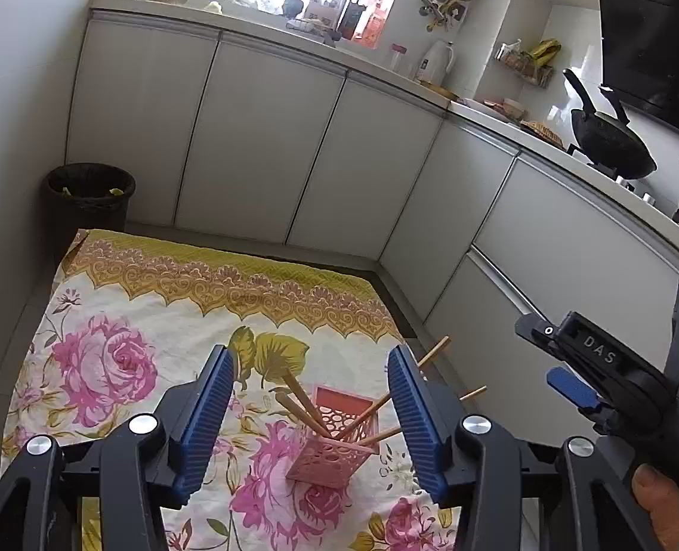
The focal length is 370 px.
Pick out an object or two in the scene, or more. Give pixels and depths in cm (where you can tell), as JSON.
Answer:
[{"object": "wok", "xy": [610, 143], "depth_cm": 79.0}, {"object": "black waste bin", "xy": [89, 197]}, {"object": "pink perforated holder", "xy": [330, 451], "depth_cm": 34.5}, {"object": "floral cloth", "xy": [123, 328], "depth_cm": 44.4}]

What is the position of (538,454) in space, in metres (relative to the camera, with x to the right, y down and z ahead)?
(0.049, 0.043, 0.072)

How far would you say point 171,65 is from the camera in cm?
82.6

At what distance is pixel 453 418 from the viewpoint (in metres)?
0.087

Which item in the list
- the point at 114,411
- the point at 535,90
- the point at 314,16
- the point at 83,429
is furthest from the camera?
the point at 535,90

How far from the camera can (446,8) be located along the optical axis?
137.5cm

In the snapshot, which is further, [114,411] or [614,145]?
[614,145]

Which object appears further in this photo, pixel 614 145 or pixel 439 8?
pixel 439 8

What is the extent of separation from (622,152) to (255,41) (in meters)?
1.098

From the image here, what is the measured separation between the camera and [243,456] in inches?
15.02

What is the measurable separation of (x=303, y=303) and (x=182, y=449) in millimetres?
592

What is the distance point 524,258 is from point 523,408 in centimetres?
38.9

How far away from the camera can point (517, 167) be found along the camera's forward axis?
3.003 ft

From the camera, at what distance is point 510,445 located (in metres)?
0.071

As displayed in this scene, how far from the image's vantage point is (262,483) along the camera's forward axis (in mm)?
360

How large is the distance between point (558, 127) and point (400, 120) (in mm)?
779

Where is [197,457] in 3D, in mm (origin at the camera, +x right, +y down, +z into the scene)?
(-35, 46, 79)

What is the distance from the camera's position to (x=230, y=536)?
291mm
